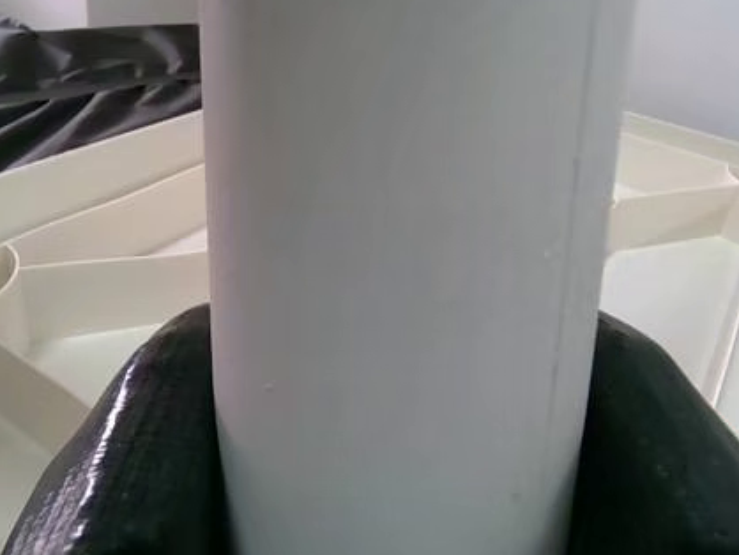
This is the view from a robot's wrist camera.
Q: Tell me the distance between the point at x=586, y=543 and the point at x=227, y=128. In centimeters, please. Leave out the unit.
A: 5.0
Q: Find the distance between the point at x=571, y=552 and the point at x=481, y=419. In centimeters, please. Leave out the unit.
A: 1.9
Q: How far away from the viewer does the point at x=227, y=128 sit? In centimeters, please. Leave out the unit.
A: 6.0
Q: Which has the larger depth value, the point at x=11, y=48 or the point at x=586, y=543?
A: point at x=11, y=48
